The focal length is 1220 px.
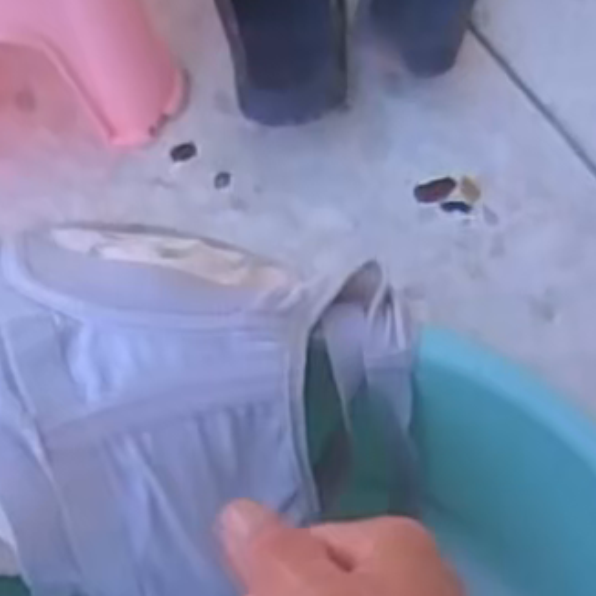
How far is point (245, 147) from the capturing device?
35.93 inches

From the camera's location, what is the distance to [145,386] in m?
0.47

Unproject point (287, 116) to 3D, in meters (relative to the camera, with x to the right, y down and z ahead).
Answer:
(-0.006, -0.126, 0.869)

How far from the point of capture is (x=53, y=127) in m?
0.92

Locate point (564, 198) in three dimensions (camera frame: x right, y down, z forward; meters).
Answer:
(0.192, -0.072, 0.877)

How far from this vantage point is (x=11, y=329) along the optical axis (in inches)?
18.95

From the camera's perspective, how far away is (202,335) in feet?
1.57

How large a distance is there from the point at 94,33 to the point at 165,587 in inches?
17.19

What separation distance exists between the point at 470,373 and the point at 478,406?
0.057 feet

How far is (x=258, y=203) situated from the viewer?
886 millimetres

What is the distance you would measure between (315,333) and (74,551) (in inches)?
5.05

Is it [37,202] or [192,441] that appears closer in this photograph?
[192,441]

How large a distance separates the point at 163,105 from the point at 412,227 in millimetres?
206

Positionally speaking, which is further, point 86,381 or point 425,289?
point 425,289

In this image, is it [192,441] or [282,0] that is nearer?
[192,441]

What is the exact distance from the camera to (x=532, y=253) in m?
0.86

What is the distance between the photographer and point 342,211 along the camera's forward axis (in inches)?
34.64

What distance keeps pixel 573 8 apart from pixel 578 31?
0.02 meters

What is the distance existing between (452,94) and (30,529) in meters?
0.56

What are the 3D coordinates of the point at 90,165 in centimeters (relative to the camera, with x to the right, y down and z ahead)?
(-14.7, -9.3, 90.3)

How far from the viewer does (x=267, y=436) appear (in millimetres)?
495
